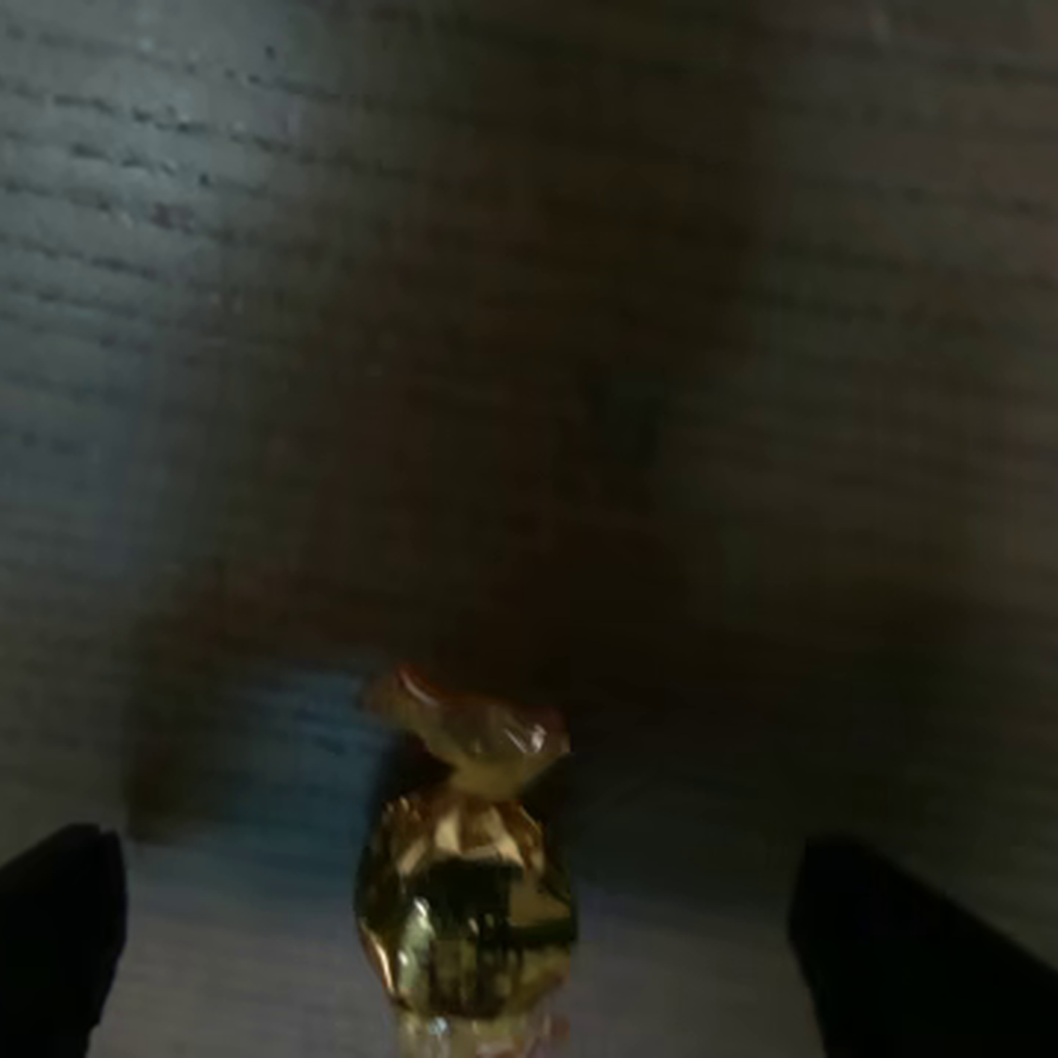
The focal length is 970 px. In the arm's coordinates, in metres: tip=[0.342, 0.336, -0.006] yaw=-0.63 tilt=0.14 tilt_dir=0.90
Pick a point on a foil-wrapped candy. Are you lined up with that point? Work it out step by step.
Foil-wrapped candy: at (462, 880)
Where the gripper would land: (473, 833)
Error right in the picture: about -0.001 m
Error up in the picture: about 0.000 m
Picture right, in the arm's axes = (cos(yaw), sin(yaw)) = (cos(-0.63), sin(-0.63)) = (0.808, -0.589)
Picture up, in the arm's axes = (-sin(yaw), cos(yaw)) = (0.589, 0.808)
Move = error right * picture right + error up * picture up = -0.001 * (0.808, -0.589) + 0.000 * (0.589, 0.808) = (-0.001, 0.001) m
Target = tip + move = (0.342, 0.336) + (-0.001, 0.001) = (0.341, 0.337) m
Length of the move = sqrt((-0.001)^2 + 0.001^2) = 0.001 m
Lined up (within 0.02 m)? 0.001 < 0.02, so yes
